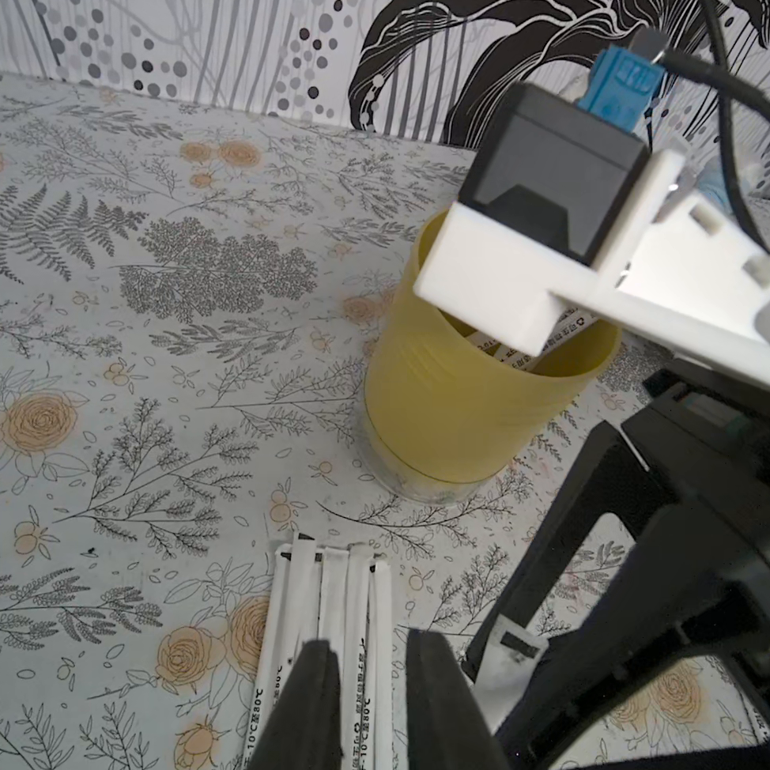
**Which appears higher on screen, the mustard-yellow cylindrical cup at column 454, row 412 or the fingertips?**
the mustard-yellow cylindrical cup at column 454, row 412

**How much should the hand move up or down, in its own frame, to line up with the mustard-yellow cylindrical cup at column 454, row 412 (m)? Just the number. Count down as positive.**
0.060

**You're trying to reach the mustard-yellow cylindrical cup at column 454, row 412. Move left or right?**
right

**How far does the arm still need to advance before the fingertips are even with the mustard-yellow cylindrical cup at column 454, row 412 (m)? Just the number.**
0.169

